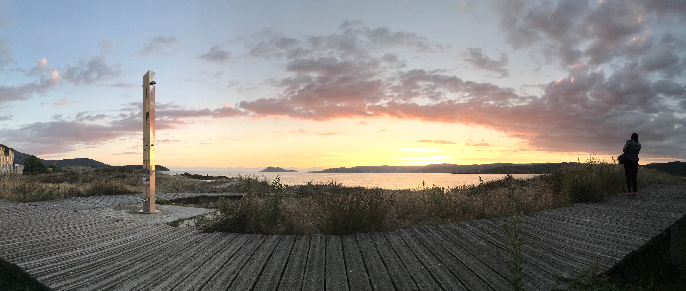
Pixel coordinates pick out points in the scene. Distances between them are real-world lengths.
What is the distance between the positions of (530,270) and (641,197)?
26.4ft

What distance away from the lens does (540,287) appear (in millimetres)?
2731

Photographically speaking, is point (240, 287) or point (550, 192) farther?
point (550, 192)

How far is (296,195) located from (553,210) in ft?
30.2

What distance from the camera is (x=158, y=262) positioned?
330 centimetres

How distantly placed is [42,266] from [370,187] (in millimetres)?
16726

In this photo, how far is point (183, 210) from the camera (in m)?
7.11

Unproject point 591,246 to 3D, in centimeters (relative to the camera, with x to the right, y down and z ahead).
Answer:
(287, 117, 380)

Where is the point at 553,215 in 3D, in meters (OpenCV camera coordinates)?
(3.58, 1.19, 5.60)

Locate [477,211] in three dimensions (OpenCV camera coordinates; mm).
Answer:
(2272, 1126, 5546)

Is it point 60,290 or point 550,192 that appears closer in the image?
point 60,290

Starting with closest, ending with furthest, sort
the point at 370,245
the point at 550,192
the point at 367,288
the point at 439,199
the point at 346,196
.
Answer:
the point at 367,288
the point at 370,245
the point at 346,196
the point at 439,199
the point at 550,192

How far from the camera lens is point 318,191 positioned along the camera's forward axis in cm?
1471

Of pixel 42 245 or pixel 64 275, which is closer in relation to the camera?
pixel 64 275

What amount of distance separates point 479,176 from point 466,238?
6260mm

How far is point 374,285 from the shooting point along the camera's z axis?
2705 mm

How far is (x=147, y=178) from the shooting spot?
256 inches

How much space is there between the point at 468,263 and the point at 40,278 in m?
4.02

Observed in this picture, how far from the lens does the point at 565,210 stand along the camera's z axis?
20.2 feet

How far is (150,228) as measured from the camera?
16.1 feet

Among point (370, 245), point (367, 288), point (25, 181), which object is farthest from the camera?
point (25, 181)

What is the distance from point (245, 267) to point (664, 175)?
70.4 feet

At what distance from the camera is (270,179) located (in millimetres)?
22974
